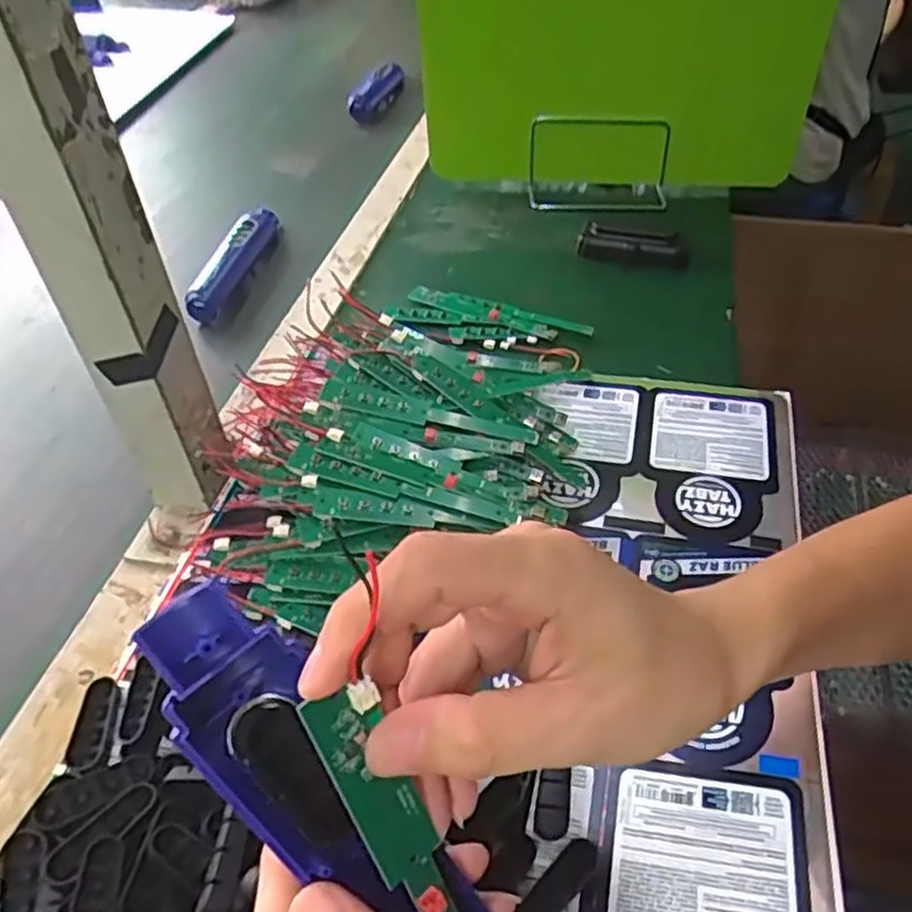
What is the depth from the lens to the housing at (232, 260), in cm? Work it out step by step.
Opposite edges: (271, 210), (192, 319)
Real size across the view ~ 12.6 cm
Size in pixels = sqrt((271 - 192)**2 + (319 - 210)**2) = 135 px
Focal length ~ 740 px
Distance = focal length * real size / size in pixels = 740 * 12.6 / 135 = 69.1 cm
